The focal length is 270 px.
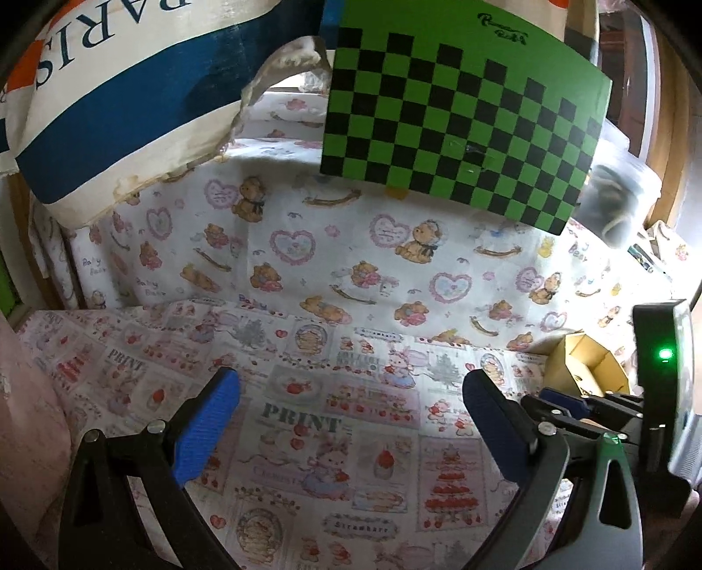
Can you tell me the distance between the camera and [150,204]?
0.595ft

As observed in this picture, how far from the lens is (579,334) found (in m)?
0.221

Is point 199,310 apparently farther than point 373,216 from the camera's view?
Yes

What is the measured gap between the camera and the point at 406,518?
0.389ft

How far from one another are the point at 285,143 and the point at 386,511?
11.25 inches

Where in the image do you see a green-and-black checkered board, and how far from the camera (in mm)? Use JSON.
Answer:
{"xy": [461, 114], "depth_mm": 112}

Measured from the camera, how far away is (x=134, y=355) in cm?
18.2

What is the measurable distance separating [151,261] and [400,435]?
0.274m

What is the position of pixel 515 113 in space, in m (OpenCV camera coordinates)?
(0.092, -0.099, 0.103)

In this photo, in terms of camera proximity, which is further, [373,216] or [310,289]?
[310,289]

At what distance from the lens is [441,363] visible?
22.4 centimetres

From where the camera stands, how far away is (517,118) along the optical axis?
10.4cm

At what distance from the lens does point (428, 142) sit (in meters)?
0.126

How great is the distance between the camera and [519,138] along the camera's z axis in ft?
0.367

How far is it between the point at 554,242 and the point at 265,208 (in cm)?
22.9

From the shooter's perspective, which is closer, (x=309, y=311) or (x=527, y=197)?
(x=527, y=197)

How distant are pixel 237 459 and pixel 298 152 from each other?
0.711 ft

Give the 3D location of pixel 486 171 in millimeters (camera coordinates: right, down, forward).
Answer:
(80, -70, 130)
